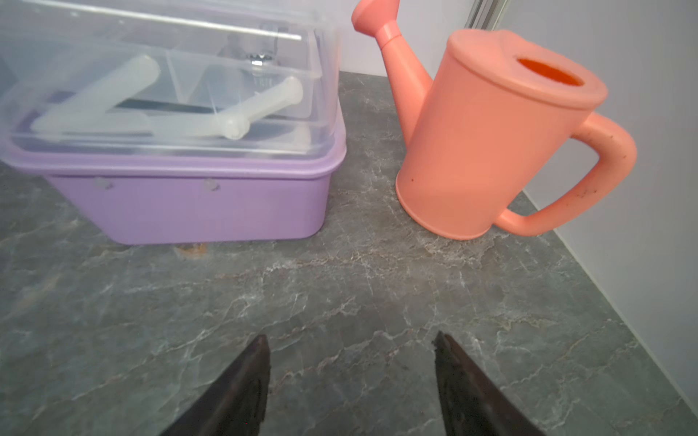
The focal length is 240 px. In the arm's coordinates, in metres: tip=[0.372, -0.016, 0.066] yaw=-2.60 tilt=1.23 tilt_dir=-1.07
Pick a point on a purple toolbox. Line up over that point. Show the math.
Purple toolbox: at (181, 189)
Where the gripper would land: (337, 384)
Gap right in the picture ≈ -0.093 m
Gap up in the picture ≈ 0.069 m
Picture right, in the arm's axes = (cos(yaw), sin(yaw)) = (cos(-2.60), sin(-2.60)) = (-0.857, -0.516)
Picture up, in the arm's axes = (-sin(yaw), cos(yaw)) = (0.516, -0.857)
Move = gap right · picture right + gap up · picture up = -0.093 · (-0.857, -0.516) + 0.069 · (0.516, -0.857) = (0.115, -0.011) m
Goal = tip + move = (0.372, -0.016) + (0.115, -0.011) = (0.487, -0.027) m
Length of the move = √(0.115² + (-0.011)²) = 0.116 m
Already lined up (within 0.02 m)? 0.116 ≥ 0.02, so no
